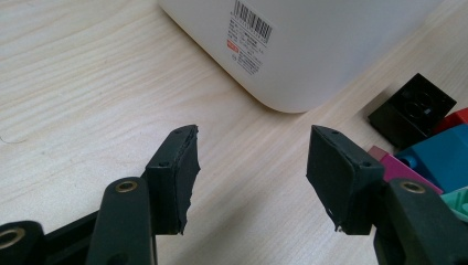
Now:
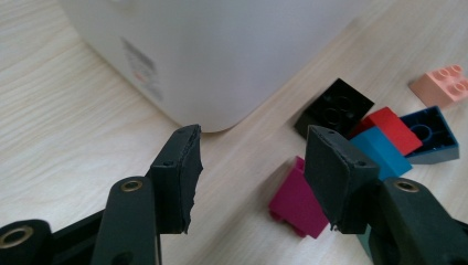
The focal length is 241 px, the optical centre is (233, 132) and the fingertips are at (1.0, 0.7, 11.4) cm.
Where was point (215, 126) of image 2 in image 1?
[296, 107]
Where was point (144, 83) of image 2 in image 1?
[237, 53]
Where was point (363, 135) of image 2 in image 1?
[452, 130]
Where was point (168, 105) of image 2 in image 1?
[259, 78]
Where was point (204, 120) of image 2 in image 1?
[285, 100]
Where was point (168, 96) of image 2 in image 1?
[265, 69]
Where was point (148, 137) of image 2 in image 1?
[225, 111]
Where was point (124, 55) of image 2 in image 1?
[225, 21]
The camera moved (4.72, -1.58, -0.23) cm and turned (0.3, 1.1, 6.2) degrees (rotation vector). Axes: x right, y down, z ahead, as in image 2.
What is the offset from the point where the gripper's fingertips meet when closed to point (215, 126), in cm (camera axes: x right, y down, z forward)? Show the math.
In image 1: (296, 107)
Lens distortion: small
With the camera's turn undone = (296, 107) rotated by (-0.3, -1.1, -6.2) degrees = (288, 102)
Disparity in x = 288 − 215 = 73 px
Pixels from centre = 288 − 233 = 55 px
Depth = (focal length × move right − pixels from centre × move ahead) ÷ disparity = (241 × 4.72 − 55 × (-0.23)) ÷ 73 = (1137.52 − (-12.65)) ÷ 73 = 1150.17 ÷ 73 = 15.8 cm
Right of the camera = (x − centre x) × depth ÷ focal length = (215 − 233) × 15.8 ÷ 241 = -1.2 cm
Down from the camera = (y − centre y) × depth ÷ focal length = (126 − 132) × 15.8 ÷ 241 = -0.4 cm
From the fingertips = (right, down, depth) − fingertips = (-1.2, -0.4, 15.8) − (1.0, 0.7, 11.4) = (-2.2, -1.1, 4.4) cm
Would the fingertips close on that exact spot? no
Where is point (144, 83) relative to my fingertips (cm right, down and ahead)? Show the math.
In image 1: (237, 53)
Lens distortion: small
With the camera's turn undone = (237, 53) rotated by (-0.3, -1.1, -6.2) degrees = (224, 55)
Disparity in x = 224 − 144 = 80 px
Pixels from centre = 224 − 233 = -9 px
Depth = (focal length × move right − pixels from centre × move ahead) ÷ disparity = (241 × 4.72 − (-9) × (-0.23)) ÷ 80 = (1137.52 − 2.07) ÷ 80 = 1135.45 ÷ 80 = 14.2 cm
Right of the camera = (x − centre x) × depth ÷ focal length = (144 − 233) × 14.2 ÷ 241 = -5.2 cm
Down from the camera = (y − centre y) × depth ÷ focal length = (83 − 132) × 14.2 ÷ 241 = -2.9 cm
From the fingertips = (right, down, depth) − fingertips = (-5.2, -2.9, 14.2) − (1.0, 0.7, 11.4) = (-6.2, -3.6, 2.8) cm
Would the fingertips close on that exact spot? no
